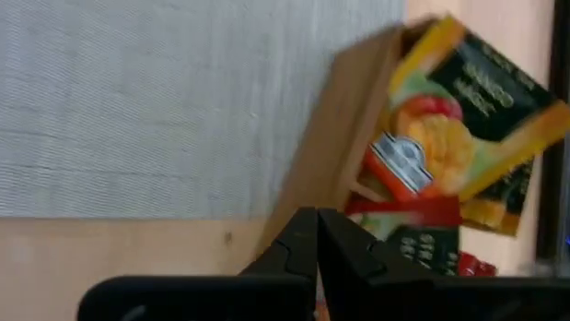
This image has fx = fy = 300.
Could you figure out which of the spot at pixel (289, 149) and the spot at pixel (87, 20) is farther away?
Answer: The spot at pixel (289, 149)
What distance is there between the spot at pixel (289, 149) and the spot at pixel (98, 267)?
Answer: 10.5 cm
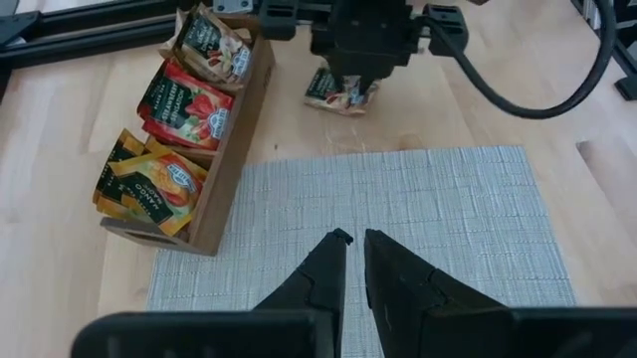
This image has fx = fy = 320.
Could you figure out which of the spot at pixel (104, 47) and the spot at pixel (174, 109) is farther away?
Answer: The spot at pixel (104, 47)
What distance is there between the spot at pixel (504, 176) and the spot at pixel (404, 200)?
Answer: 9.8 cm
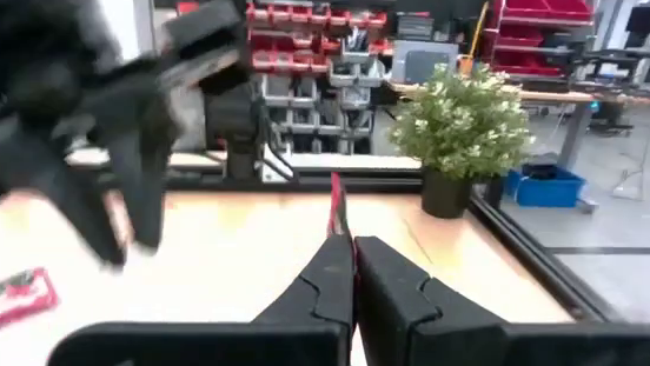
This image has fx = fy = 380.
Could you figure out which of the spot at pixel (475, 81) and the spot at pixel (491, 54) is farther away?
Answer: The spot at pixel (491, 54)
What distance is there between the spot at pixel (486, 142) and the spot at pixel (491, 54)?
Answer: 347.3 cm
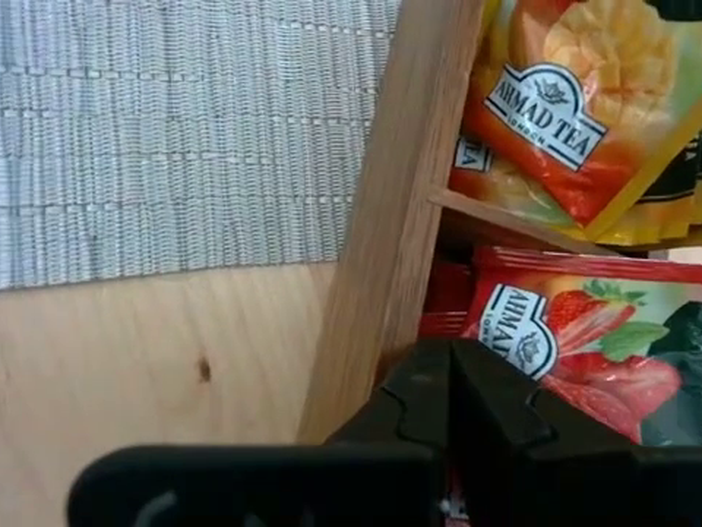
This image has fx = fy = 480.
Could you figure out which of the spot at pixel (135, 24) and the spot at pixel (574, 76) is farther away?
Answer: The spot at pixel (135, 24)
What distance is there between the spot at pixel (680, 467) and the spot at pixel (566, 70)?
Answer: 8.8 cm
